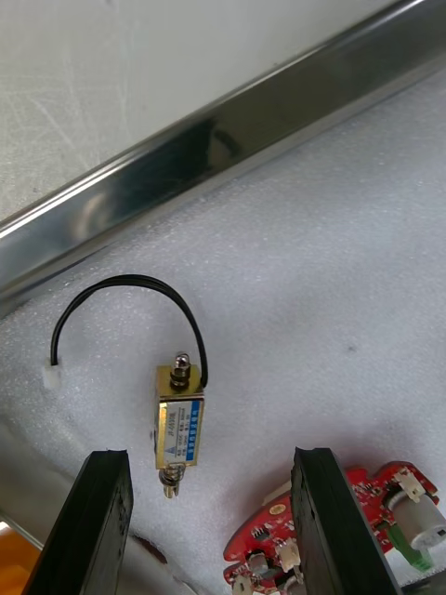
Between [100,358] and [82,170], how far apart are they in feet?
0.185

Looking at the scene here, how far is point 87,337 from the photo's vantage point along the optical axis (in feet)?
0.367

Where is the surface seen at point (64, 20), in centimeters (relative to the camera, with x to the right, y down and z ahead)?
(-3.5, -6.3, 8.4)

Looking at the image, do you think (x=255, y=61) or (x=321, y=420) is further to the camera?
(x=321, y=420)

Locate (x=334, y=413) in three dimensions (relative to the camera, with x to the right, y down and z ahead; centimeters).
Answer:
(4.5, 4.6, 13.5)

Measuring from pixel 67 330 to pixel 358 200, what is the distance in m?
0.094

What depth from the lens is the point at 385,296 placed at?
118 mm

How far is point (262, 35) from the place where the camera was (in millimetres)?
90

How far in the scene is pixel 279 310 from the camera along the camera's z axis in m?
0.116

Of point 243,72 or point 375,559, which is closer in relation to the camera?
point 375,559

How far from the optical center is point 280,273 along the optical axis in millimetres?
111

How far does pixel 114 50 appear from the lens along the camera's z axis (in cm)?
8.8

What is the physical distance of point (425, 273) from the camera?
0.116 meters

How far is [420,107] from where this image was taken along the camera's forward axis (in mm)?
97

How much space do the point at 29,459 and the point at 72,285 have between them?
0.062 meters

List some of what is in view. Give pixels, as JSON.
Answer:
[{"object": "metal tray", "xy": [231, 139]}]

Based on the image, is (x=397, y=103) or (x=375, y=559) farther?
(x=397, y=103)

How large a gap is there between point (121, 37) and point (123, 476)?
11.0cm
